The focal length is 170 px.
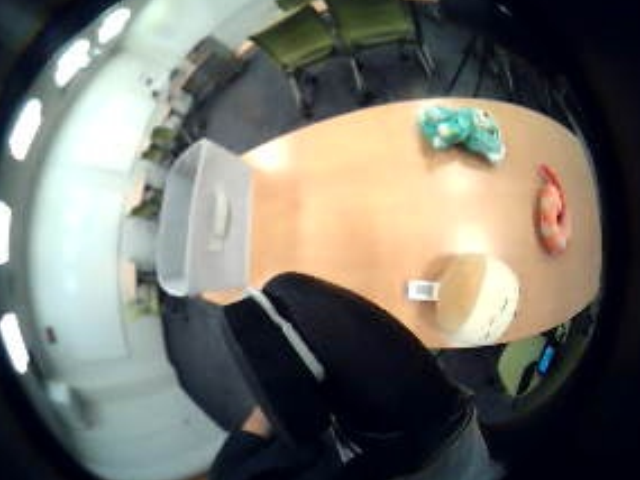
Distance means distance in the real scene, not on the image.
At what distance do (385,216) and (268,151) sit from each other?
0.332 metres

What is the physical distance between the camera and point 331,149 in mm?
352

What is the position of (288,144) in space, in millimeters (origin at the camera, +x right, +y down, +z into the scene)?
(-70, -239, 392)

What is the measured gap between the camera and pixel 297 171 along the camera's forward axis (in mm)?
375

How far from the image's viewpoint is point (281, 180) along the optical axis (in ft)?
1.271

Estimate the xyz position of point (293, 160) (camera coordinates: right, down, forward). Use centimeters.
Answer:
(-5.7, -18.8, 38.2)

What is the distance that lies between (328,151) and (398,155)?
144 mm

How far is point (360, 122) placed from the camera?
332 mm

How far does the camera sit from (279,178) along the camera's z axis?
390 mm

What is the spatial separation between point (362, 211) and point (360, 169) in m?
0.085

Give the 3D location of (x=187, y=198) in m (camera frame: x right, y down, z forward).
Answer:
(-0.411, -0.127, 0.431)

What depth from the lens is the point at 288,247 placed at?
14.45 inches

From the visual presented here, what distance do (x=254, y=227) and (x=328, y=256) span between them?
19.5 cm

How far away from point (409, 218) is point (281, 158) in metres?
0.314

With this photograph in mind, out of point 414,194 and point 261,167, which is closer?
point 414,194

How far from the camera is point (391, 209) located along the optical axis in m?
0.306

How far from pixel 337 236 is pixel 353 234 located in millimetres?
30

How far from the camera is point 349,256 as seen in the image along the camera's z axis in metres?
0.326

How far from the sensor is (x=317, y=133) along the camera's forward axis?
368mm
